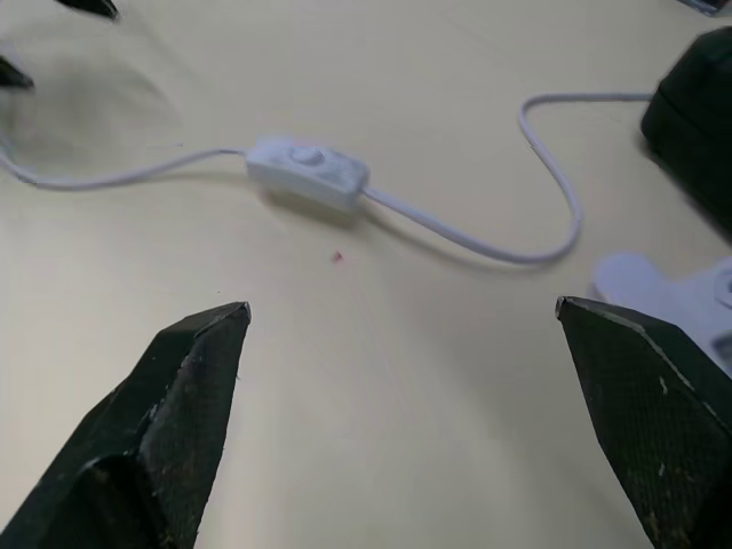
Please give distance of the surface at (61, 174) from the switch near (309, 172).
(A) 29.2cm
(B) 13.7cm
B
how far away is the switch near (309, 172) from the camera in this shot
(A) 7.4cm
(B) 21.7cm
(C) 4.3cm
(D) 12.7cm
B
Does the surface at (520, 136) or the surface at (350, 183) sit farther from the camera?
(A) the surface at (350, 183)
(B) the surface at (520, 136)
B
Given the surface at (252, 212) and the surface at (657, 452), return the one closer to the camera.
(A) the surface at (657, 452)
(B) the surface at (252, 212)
A
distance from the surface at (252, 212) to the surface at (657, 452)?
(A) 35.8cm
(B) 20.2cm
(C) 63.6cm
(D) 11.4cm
B
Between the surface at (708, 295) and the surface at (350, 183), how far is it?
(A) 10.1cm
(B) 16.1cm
B
